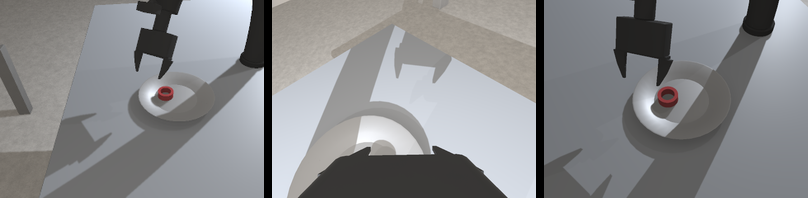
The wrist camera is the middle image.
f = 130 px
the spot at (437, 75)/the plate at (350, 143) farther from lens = spot at (437, 75)
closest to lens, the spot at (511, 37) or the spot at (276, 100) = spot at (276, 100)
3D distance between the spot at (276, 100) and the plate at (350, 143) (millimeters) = 253
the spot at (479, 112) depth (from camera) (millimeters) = 256
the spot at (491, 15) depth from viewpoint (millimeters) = 1905
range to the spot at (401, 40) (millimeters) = 396
